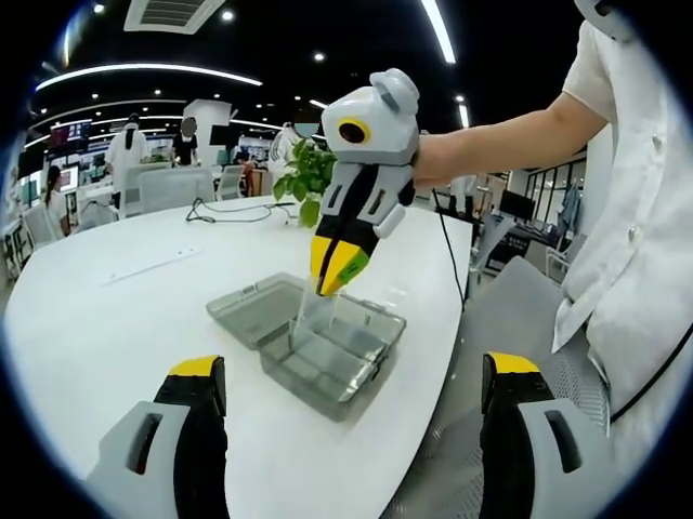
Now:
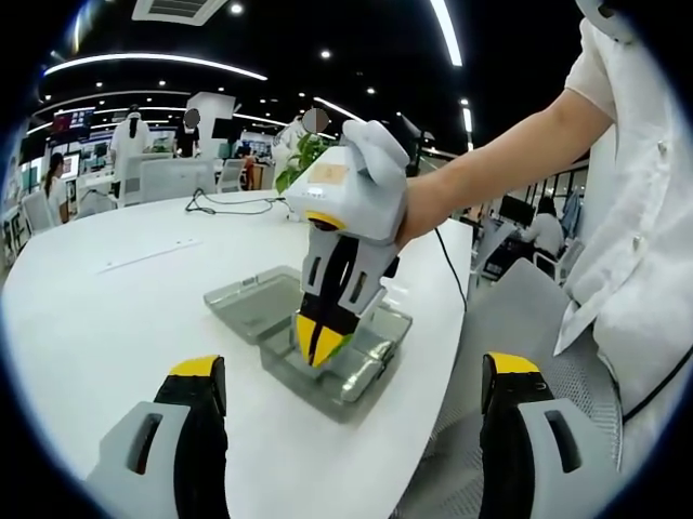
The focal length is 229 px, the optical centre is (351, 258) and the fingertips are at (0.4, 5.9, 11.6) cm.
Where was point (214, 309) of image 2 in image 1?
[216, 318]
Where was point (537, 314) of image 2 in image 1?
[532, 312]
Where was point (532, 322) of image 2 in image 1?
[527, 321]
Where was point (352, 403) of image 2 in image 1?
[347, 403]
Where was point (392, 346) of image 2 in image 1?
[385, 348]
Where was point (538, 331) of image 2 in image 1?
[534, 330]
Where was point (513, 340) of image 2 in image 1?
[509, 339]
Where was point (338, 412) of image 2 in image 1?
[334, 412]
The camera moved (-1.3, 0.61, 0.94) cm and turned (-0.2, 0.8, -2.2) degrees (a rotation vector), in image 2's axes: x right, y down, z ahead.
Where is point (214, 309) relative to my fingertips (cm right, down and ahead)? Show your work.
In image 1: (216, 318)
Lens distortion: too large to triangulate
Depth ≈ 24.3 cm
Right of the camera ≈ -17.0 cm
Down from the camera ≈ 6.4 cm
From the fingertips = (right, down, depth) - fingertips = (-17.0, 6.4, 24.3) - (0.4, 5.9, 11.6) = (-17.4, 0.5, 12.7) cm
Would the fingertips close on that exact spot? no
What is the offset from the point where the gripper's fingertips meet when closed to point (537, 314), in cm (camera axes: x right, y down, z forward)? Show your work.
In image 1: (532, 312)
Lens distortion: too large to triangulate
Depth ≈ 22.3 cm
Right of the camera ≈ 24.8 cm
Down from the camera ≈ 7.4 cm
From the fingertips = (right, down, depth) - fingertips = (24.8, 7.4, 22.3) - (0.4, 5.9, 11.6) = (24.4, 1.5, 10.7) cm
Would the fingertips close on that exact spot? no
